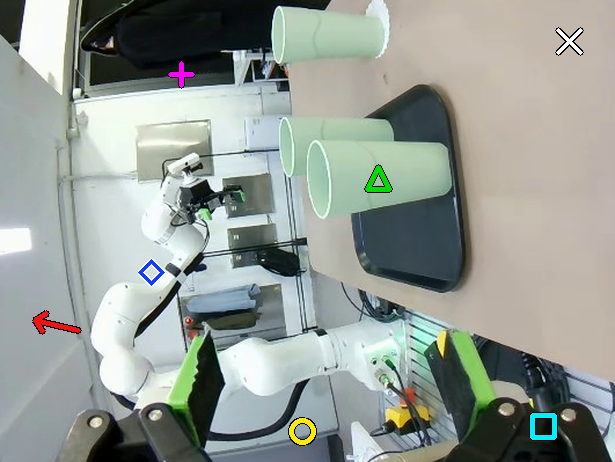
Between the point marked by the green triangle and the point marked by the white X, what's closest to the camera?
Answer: point marked by the white X
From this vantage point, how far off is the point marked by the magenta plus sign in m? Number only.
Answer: 4.27
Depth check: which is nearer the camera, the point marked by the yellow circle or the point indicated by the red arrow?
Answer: point indicated by the red arrow
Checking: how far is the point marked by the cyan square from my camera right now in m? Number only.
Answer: 0.09
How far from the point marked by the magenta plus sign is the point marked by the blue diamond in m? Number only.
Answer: 2.16
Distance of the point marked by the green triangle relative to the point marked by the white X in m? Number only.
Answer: 0.24
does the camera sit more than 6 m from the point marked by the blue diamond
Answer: No
